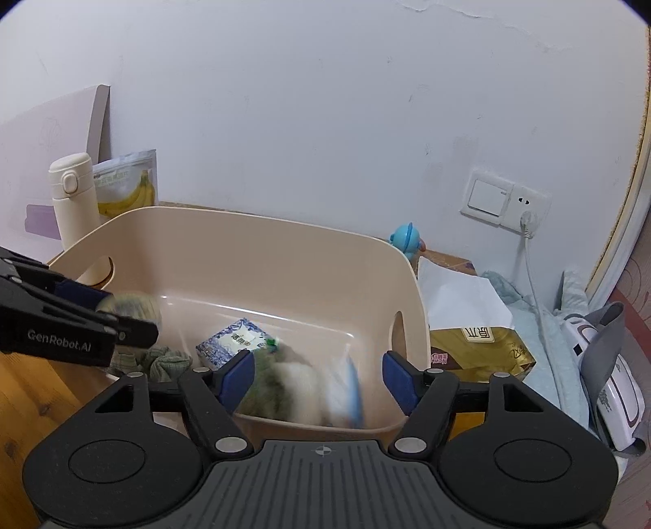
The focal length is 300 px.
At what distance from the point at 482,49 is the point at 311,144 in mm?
357

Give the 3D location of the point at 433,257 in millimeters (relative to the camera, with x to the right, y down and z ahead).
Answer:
(203, -52, 534)

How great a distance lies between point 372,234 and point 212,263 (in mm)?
338

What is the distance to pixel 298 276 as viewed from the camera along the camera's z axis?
0.313 metres

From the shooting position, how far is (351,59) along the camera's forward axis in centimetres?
39.7

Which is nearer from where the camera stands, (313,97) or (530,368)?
(530,368)

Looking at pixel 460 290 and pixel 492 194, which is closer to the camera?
pixel 460 290

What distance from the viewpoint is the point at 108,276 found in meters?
0.361

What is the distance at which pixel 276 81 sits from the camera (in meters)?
0.437

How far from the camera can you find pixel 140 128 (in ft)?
1.675

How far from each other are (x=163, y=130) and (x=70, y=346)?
0.584 m

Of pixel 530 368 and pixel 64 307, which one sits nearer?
pixel 64 307

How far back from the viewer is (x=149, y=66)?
428 millimetres

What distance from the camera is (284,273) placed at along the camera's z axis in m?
0.313

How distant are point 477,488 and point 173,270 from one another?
1.175 feet

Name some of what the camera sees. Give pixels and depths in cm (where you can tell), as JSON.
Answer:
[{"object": "blue toy", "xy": [407, 240], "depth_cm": 45.8}, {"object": "white appliance", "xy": [610, 387]}, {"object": "cream flask", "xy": [75, 195], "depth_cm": 26.5}, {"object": "green checked cloth", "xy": [163, 362]}, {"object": "blue-and-white patterned box", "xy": [234, 340], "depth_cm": 27.7}, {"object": "blue-and-white packet", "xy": [346, 391]}]

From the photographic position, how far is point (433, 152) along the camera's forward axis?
464 mm

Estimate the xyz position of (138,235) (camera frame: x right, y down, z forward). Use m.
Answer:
(-0.205, -0.057, 0.291)
